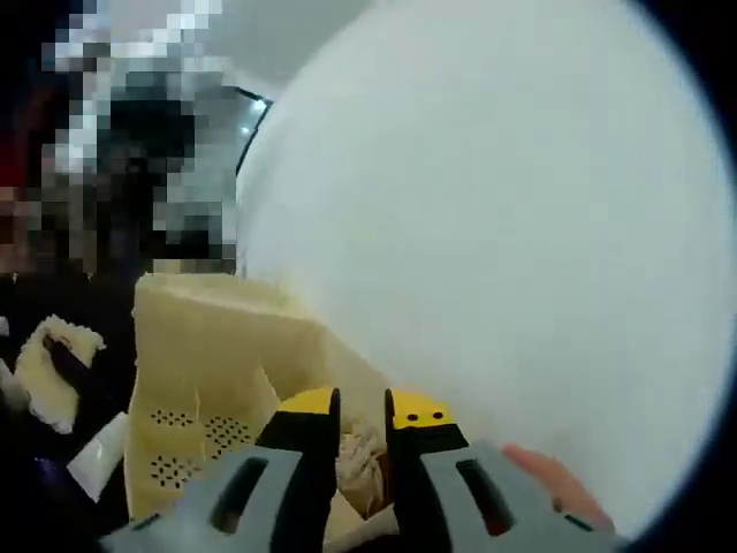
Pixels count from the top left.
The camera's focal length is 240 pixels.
The point at (381, 269) is at a depth of 0.238 m.
The camera is separated from the drawer @ (184, 392) by 0.191 m.
The camera is separated from the point at (334, 192) by 0.352 m.
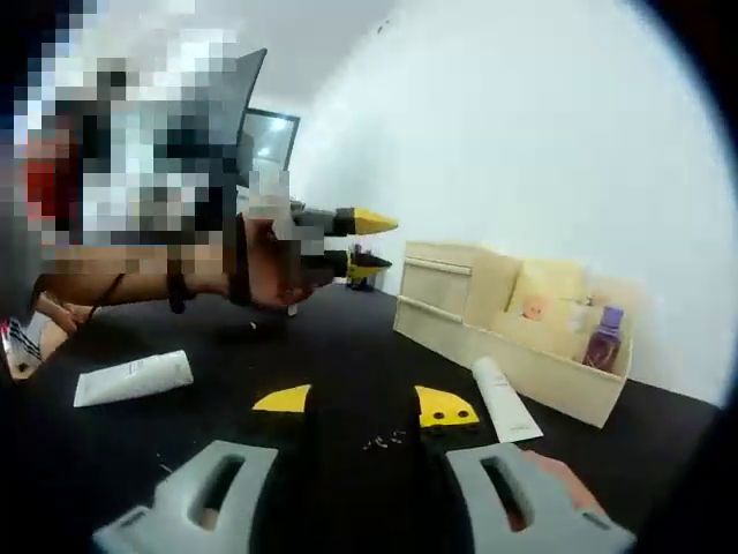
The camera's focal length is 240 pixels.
The pale wooden drawer box @ (439, 286) is at a depth of 0.318 m.
The camera is separated from the point at (325, 142) by 1.429 m.
The camera is separated from the point at (399, 196) by 0.756 m.
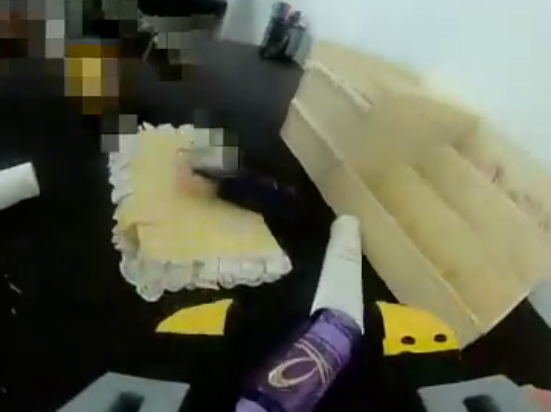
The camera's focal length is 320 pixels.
The cloth @ (191, 226) is at a depth of 0.238 m.
The camera is separated from the point at (467, 22) by 0.367 m.
The camera is separated from the purple bottle @ (295, 373) by 0.166 m.
